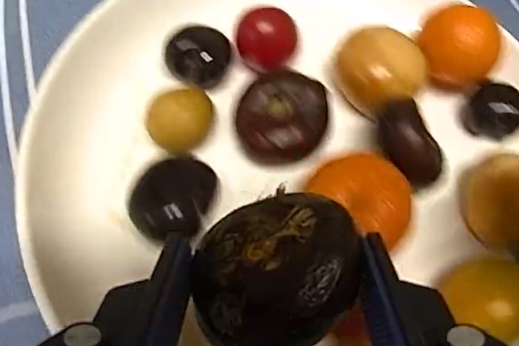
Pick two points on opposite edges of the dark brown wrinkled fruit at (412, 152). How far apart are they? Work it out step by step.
True size ≈ 3.7 cm
Endpoints: (386, 104), (429, 184)
Size in the image = √((429 - 386)² + (184 - 104)²) = 91 px
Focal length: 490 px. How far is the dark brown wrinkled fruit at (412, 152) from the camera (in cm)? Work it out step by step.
Distance = focal length · true size / size in the image = 490 · 3.7 / 91 = 19.9 cm
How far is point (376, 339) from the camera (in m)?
0.10
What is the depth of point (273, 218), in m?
0.12
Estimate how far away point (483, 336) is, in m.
0.08
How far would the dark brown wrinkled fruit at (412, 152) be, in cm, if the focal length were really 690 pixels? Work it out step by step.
Distance = focal length · true size / size in the image = 690 · 3.7 / 91 = 28.1 cm
